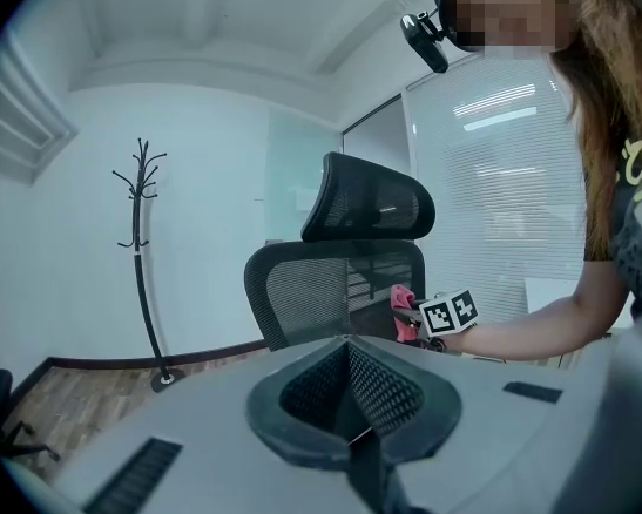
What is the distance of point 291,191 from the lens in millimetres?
1603

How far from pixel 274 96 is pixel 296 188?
106.4cm

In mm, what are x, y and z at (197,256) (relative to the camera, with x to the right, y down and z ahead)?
(-988, 6, 1295)

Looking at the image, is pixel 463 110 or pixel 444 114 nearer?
pixel 463 110

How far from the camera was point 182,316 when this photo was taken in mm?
1254

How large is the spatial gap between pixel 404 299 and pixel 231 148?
170.2 centimetres

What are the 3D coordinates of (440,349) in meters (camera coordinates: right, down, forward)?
(0.243, 0.198, 0.300)

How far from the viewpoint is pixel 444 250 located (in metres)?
1.032

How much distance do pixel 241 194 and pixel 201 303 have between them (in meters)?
0.963

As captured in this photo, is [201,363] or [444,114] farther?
[201,363]

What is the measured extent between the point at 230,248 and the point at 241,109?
130.1cm

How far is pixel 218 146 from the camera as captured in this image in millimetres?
1263

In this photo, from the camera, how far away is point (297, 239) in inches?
65.77

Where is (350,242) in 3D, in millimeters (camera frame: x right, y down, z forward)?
(72, -36, 432)

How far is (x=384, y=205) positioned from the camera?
388 mm

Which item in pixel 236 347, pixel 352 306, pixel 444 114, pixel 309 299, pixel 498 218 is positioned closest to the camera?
pixel 309 299

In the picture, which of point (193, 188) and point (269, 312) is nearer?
point (269, 312)

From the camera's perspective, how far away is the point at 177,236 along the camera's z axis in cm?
120.5

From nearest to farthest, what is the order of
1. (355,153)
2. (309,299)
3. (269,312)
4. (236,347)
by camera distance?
(269,312), (309,299), (236,347), (355,153)

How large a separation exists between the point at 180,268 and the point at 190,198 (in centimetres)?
54.8

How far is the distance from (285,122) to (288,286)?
185.4 cm

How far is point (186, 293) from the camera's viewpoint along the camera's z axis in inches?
49.80

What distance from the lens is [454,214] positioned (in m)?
0.941
